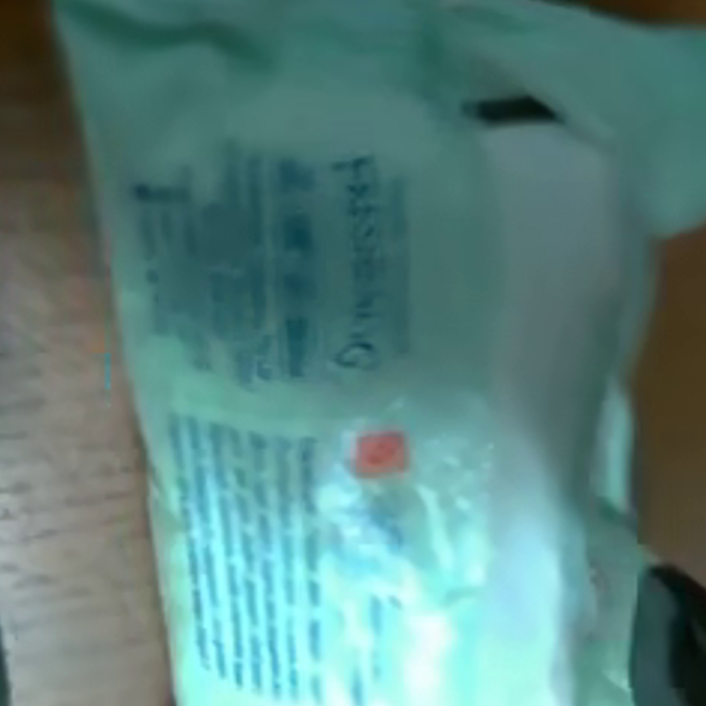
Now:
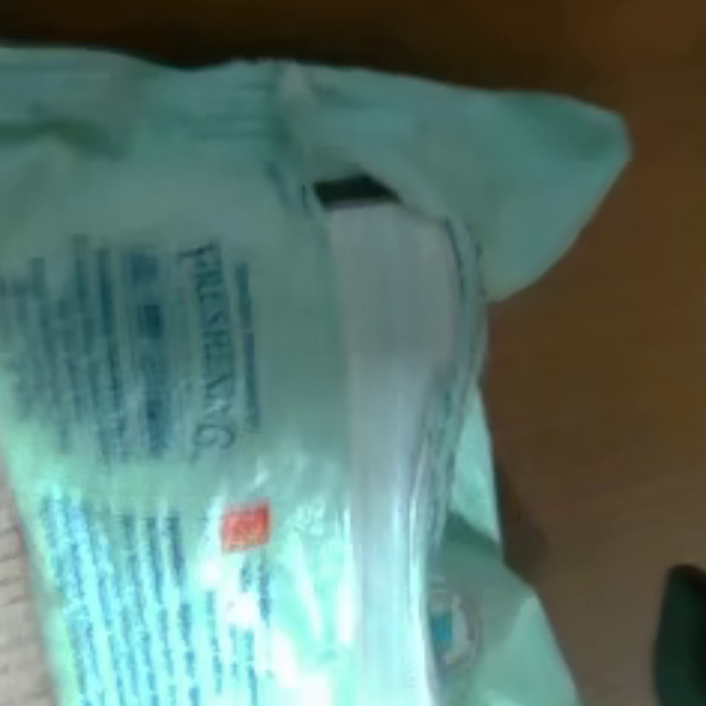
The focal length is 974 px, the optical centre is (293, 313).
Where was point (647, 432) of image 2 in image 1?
out of view
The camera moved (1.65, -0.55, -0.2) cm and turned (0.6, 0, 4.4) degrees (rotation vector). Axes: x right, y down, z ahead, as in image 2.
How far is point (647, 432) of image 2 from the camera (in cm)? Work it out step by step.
In image 1: out of view, so can't triangulate
Estimated depth ≈ 17.3 cm
